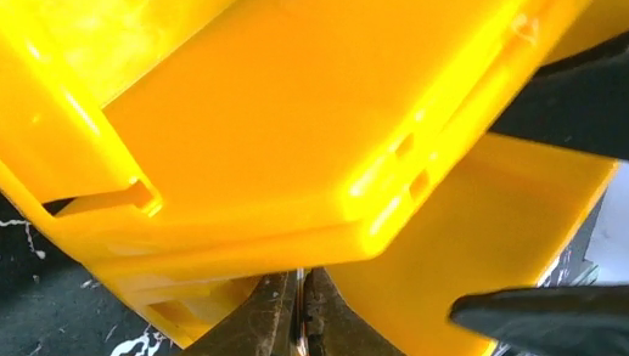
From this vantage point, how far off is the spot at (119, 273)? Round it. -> Approximately 11 cm.
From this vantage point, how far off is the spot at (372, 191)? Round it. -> Approximately 10 cm.
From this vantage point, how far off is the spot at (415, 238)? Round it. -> Approximately 23 cm.
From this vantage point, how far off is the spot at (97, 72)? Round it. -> Approximately 13 cm.
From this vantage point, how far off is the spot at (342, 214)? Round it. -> Approximately 9 cm.
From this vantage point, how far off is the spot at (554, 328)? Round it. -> Approximately 13 cm.
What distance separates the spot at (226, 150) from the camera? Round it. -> That's 11 cm.
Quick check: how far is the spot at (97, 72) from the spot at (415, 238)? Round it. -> Looks like 15 cm.
